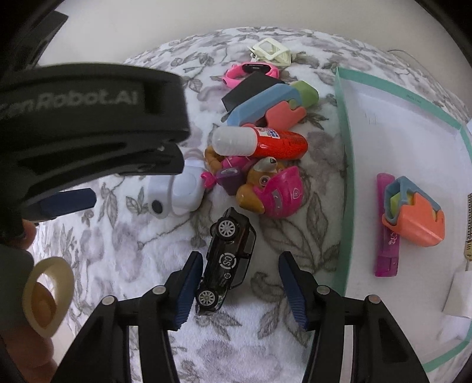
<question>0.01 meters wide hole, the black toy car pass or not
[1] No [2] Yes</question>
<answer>1</answer>
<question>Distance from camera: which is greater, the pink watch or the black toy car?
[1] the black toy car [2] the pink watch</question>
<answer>2</answer>
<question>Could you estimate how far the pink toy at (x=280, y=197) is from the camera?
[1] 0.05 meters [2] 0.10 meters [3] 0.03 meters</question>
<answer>2</answer>
